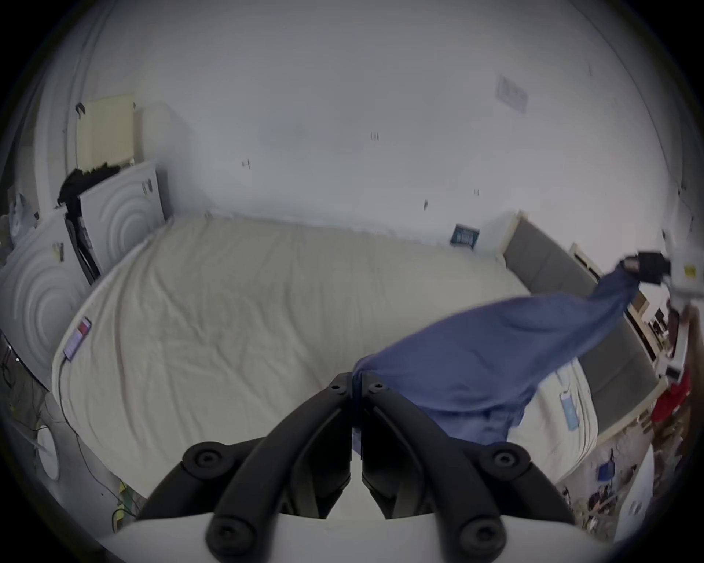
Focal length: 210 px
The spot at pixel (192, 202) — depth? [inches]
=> 39.3 in.
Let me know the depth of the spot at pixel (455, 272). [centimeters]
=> 98.5 cm.
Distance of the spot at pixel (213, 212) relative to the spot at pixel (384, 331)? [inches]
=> 46.4 in.
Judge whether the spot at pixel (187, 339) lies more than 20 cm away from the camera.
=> Yes.
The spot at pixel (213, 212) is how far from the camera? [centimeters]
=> 103.7 cm.
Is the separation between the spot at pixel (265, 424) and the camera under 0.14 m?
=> No.
